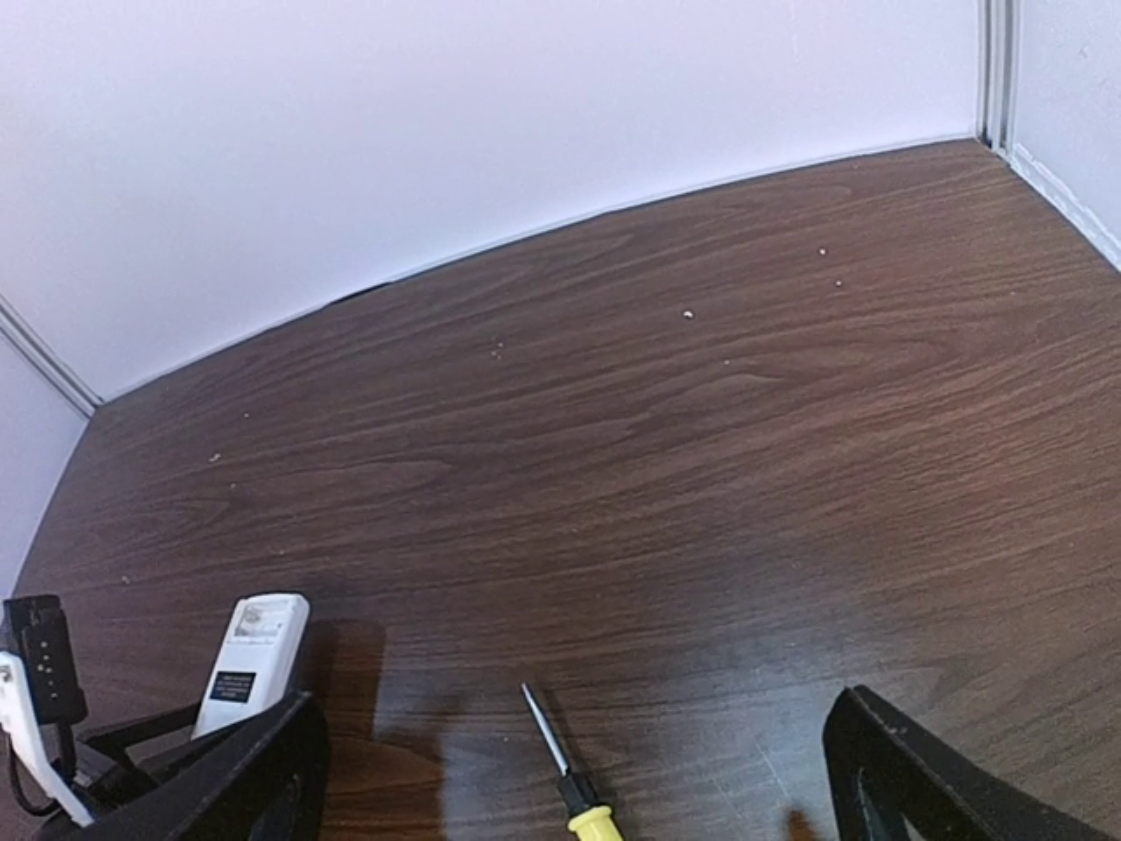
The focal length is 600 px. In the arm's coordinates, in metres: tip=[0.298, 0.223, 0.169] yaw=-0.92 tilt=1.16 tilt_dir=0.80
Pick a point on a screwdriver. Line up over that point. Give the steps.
Screwdriver: at (589, 815)
Spot straight below the gripper: (709, 794)
Error right in the picture ≈ -0.046 m
Error up in the picture ≈ -0.006 m
Picture right, in the arm's axes = (cos(yaw), sin(yaw)) = (cos(-0.92), sin(-0.92)) = (0.606, -0.796)
Picture up, in the arm's axes = (-sin(yaw), cos(yaw)) = (0.796, 0.606)
Move = error right · picture right + error up · picture up = -0.046 · (0.606, -0.796) + (-0.006) · (0.796, 0.606) = (-0.033, 0.033) m
New position = tip + move = (0.298, 0.223) + (-0.033, 0.033) = (0.265, 0.256) m
Length of the move = √((-0.033)² + 0.033²) = 0.047 m
Lined up before moving (within 0.02 m)? 0.047 ≥ 0.02, so no
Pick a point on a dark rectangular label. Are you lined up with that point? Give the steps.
Dark rectangular label: at (232, 684)
Spot straight below the gripper: (709, 794)
Error right in the picture ≈ -0.223 m
Error up in the picture ≈ 0.044 m
Picture right, in the arm's axes = (cos(yaw), sin(yaw)) = (cos(-0.92), sin(-0.92)) = (0.606, -0.796)
Picture up, in the arm's axes = (-sin(yaw), cos(yaw)) = (0.796, 0.606)
Move = error right · picture right + error up · picture up = -0.223 · (0.606, -0.796) + 0.044 · (0.796, 0.606) = (-0.100, 0.204) m
New position = tip + move = (0.298, 0.223) + (-0.100, 0.204) = (0.198, 0.427) m
Length of the move = √((-0.100)² + 0.204²) = 0.227 m
Lined up (within 0.02 m)? 0.227 ≥ 0.02, so no
